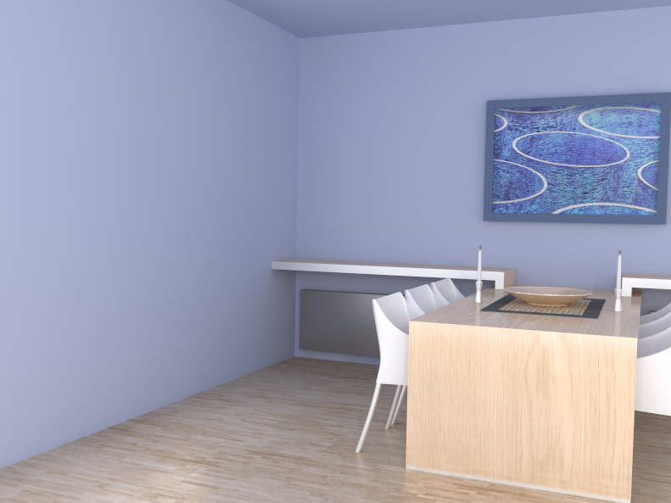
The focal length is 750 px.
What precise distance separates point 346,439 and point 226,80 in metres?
2.64

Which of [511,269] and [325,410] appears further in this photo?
[511,269]

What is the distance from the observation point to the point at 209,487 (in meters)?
3.32

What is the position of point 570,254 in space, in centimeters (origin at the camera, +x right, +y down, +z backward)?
(172, 2, -556)

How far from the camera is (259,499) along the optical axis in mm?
3199

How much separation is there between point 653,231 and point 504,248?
104cm

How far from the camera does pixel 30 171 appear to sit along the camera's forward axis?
141 inches

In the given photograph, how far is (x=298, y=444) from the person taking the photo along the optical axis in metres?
3.97

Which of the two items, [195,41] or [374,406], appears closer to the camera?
[374,406]

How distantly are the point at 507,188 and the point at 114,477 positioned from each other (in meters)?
3.54

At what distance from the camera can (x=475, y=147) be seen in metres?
5.80

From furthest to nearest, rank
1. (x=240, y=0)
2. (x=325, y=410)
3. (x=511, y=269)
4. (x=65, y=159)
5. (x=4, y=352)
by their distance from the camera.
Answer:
(x=511, y=269) → (x=240, y=0) → (x=325, y=410) → (x=65, y=159) → (x=4, y=352)

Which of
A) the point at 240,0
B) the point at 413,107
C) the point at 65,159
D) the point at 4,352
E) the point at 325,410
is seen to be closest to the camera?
the point at 4,352

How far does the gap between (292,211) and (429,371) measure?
298 cm

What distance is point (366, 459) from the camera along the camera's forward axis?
3766mm

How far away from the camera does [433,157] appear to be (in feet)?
19.5

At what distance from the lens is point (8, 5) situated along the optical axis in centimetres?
343

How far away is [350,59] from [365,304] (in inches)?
78.6

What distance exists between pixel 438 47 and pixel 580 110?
1203 millimetres

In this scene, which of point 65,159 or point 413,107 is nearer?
point 65,159

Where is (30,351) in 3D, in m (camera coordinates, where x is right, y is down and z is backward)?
(-1.49, 0.49, -3.63)

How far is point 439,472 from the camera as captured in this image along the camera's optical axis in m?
3.58

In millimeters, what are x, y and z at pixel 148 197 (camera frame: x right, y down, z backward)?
(-1117, -325, -4468)
